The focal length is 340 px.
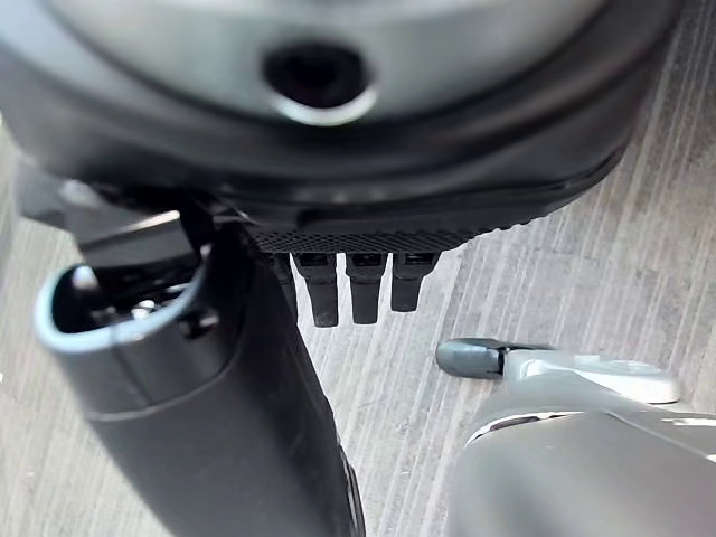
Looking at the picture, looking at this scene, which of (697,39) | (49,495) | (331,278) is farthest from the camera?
(49,495)

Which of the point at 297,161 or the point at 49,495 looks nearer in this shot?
the point at 297,161

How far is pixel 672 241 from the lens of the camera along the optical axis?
21.37 inches

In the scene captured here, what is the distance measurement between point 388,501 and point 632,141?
31.02 inches

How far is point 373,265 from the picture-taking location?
0.473 feet

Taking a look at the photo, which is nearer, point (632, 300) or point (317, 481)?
point (317, 481)

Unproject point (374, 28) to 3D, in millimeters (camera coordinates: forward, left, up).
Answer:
(40, -2, 30)

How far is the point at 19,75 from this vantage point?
0.130ft

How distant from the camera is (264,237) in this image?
8.3 centimetres

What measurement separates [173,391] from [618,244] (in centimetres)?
69.9

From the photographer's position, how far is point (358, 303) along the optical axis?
182mm

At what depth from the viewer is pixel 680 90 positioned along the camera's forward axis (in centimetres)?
54.7

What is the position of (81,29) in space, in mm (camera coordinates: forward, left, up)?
(37, 31, 28)

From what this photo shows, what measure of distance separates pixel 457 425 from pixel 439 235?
62.5 cm

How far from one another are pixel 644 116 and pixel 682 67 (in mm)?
99

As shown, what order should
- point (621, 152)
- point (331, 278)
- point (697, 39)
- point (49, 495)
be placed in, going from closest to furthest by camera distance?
point (621, 152), point (331, 278), point (697, 39), point (49, 495)

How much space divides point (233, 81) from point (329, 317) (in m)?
0.153

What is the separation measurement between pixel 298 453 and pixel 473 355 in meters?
0.557

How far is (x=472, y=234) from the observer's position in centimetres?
8.6

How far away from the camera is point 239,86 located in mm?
44

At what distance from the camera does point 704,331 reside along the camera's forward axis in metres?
0.524

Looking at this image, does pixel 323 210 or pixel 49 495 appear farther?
pixel 49 495

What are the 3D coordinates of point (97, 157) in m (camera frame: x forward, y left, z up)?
(0.048, 0.037, 0.018)
